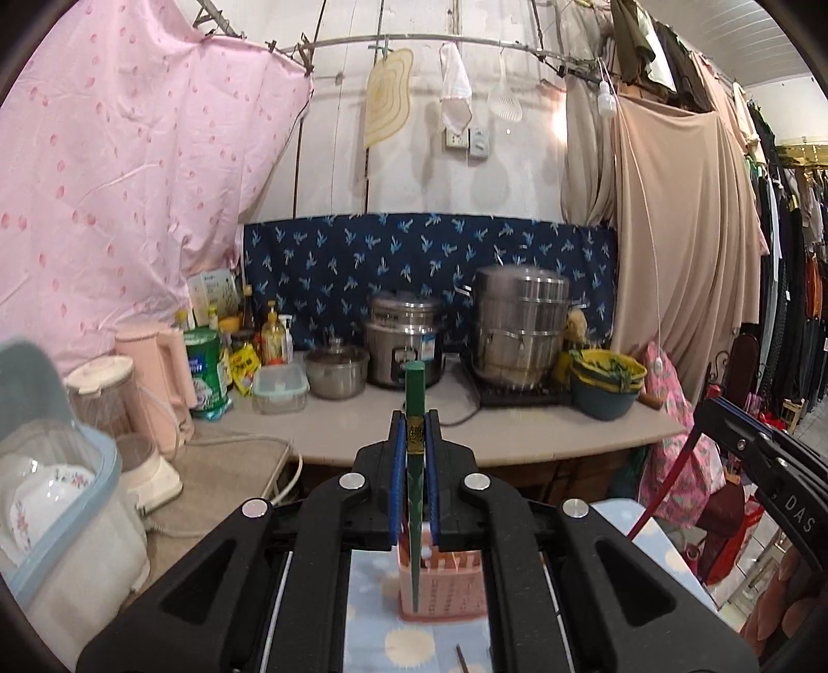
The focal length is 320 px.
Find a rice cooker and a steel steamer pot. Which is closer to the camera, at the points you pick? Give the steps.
Rice cooker: pixel (404, 341), depth ≈ 87.0 cm
Steel steamer pot: pixel (520, 331), depth ≈ 78.1 cm
Comparison: 78.1 < 87.0
Answer: steel steamer pot
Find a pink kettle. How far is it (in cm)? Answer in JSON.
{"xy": [156, 372], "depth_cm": 44.3}
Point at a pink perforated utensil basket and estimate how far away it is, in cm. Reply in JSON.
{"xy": [445, 590], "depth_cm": 26.7}
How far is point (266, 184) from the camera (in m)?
1.07
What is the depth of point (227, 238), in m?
0.92
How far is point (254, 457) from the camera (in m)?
0.52
